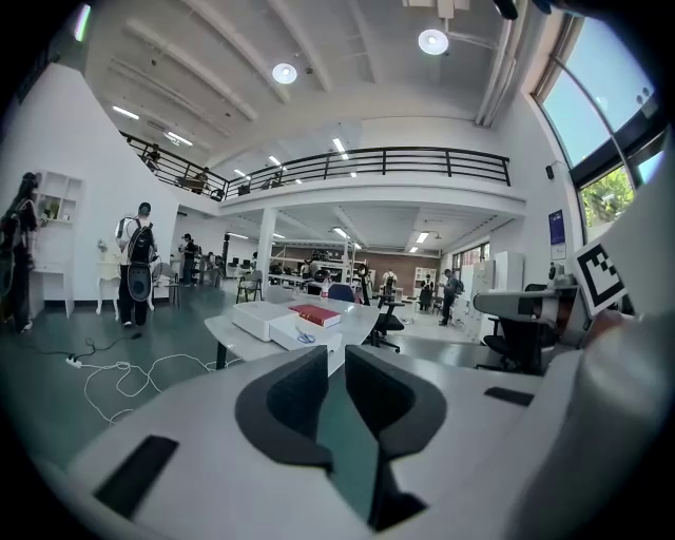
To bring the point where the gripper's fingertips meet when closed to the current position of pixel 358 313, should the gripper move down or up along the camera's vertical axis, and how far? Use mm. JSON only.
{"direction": "down", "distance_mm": 279}

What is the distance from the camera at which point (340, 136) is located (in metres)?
4.868

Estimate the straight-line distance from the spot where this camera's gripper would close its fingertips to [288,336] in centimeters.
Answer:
46.9

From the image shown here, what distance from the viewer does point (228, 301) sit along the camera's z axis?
3393 mm

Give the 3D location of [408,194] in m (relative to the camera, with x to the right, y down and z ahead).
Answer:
(1.238, -1.284, 2.481)

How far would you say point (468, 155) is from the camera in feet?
7.296

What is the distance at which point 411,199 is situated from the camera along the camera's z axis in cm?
246.7

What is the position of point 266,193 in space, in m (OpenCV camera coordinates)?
(-1.722, -1.818, 3.461)

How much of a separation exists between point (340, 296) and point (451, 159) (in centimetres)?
341.3

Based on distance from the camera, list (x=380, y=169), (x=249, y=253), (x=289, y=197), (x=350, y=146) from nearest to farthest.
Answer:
1. (x=380, y=169)
2. (x=289, y=197)
3. (x=350, y=146)
4. (x=249, y=253)

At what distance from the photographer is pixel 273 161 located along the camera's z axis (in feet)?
19.410

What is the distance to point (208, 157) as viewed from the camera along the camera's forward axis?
5.061 m

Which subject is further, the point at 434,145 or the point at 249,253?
the point at 249,253

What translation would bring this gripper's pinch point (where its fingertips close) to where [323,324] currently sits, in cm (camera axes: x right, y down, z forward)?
(-7.8, 22.4, 64.8)

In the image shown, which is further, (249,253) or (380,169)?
(249,253)

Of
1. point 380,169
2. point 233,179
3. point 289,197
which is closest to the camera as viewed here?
point 380,169

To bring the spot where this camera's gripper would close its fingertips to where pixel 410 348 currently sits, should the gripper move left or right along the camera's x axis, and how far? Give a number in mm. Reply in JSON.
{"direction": "right", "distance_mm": 1290}

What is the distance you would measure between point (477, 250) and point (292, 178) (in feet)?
20.300

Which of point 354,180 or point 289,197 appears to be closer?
point 354,180

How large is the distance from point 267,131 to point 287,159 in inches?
82.78

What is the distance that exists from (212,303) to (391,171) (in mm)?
4719

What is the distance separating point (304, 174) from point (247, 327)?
13.052ft

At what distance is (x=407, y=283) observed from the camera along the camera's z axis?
587.7 centimetres

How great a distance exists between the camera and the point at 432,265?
5.578 m

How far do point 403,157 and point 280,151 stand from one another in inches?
206.71

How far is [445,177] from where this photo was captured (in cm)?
221.7

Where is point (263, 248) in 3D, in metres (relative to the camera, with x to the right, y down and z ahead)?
(-1.735, -0.468, 3.502)
